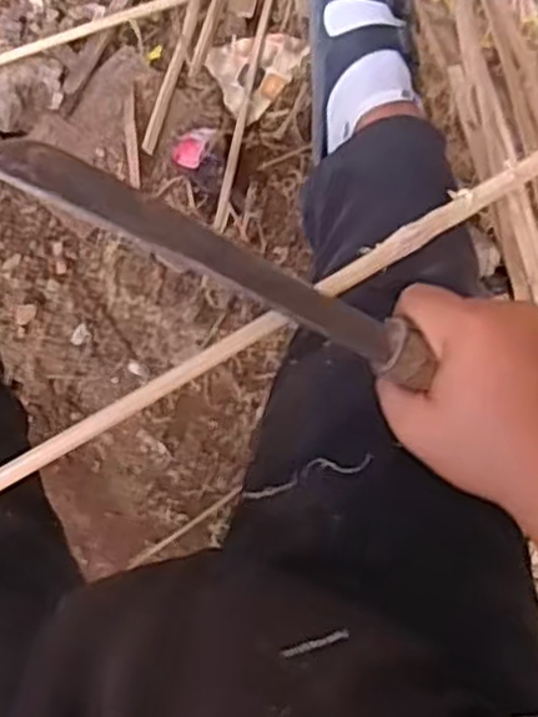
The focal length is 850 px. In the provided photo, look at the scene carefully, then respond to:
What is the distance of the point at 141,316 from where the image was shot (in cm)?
82.7

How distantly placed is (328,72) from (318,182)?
0.120 metres

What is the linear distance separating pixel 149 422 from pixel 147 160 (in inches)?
10.74

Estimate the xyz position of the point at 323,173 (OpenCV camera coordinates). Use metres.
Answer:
(0.048, -0.170, 0.780)

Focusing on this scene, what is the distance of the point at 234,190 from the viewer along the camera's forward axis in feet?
2.867

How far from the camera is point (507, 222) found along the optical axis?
83.3cm

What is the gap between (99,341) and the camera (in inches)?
31.96

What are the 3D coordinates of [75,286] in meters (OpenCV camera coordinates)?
(-0.193, -0.072, 0.818)

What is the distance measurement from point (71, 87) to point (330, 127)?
27.3 cm

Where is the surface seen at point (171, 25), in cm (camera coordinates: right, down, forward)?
(-10.9, -36.8, 91.3)

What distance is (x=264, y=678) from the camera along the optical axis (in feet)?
1.159

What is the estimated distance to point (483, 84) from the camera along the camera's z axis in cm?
86.7

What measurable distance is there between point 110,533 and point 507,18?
661 millimetres

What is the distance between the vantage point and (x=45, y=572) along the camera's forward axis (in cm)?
41.0

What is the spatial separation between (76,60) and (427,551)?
0.645 metres

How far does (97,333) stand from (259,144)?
269mm

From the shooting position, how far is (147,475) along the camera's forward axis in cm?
79.0

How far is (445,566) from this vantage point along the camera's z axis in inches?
18.48
